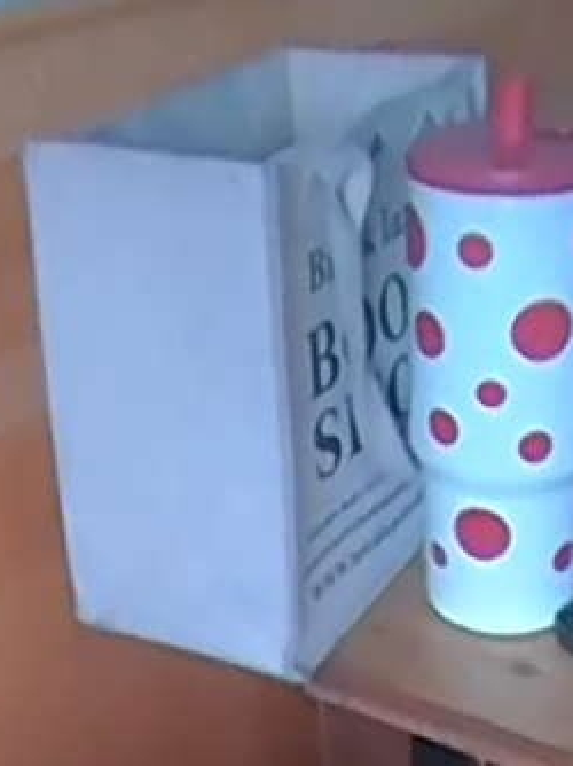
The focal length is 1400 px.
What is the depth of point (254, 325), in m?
0.583
